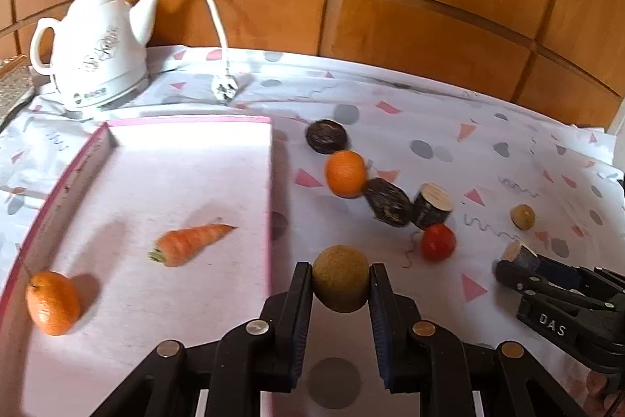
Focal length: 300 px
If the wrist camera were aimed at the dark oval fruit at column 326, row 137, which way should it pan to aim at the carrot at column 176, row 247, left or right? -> Left.
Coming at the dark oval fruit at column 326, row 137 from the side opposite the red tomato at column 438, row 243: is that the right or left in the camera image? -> Left.
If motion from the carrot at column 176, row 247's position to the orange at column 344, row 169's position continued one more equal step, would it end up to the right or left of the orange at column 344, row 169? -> Right.
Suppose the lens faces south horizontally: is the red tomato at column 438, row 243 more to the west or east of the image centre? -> West.
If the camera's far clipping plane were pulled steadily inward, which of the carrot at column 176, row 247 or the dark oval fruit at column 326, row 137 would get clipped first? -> The dark oval fruit.
